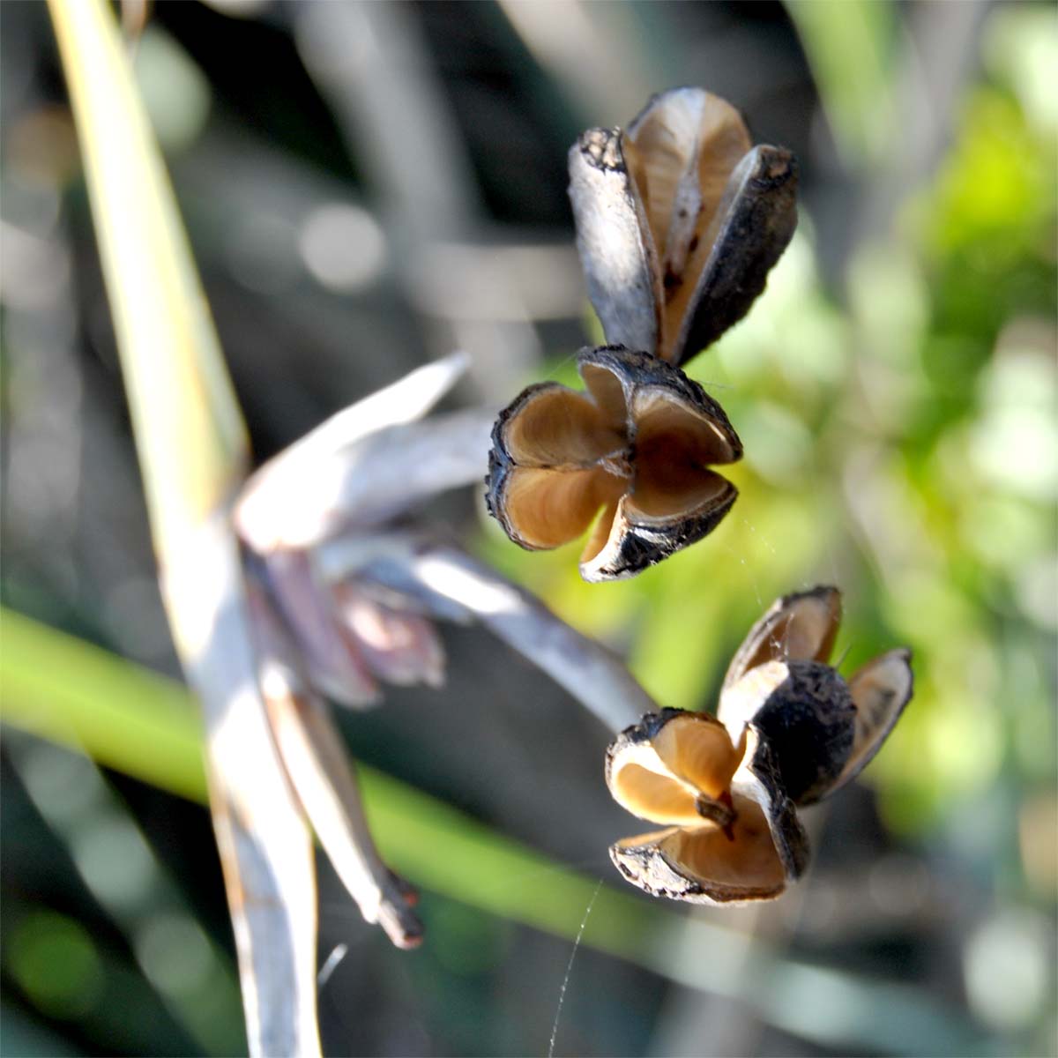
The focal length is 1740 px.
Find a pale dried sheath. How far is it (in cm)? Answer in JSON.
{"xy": [495, 612], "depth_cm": 9.9}
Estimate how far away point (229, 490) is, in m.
0.113
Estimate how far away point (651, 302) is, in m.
0.099
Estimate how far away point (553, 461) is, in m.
0.091
